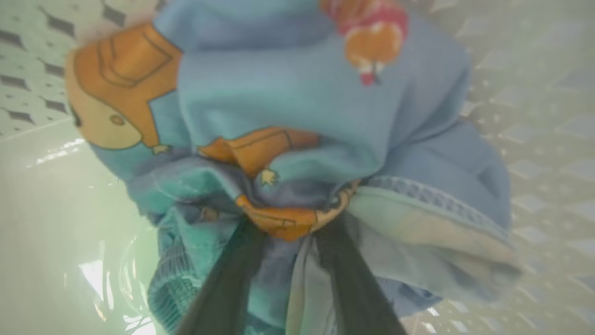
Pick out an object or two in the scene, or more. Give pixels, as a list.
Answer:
- clothes (287, 103)

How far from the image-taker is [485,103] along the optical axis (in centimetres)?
11.4
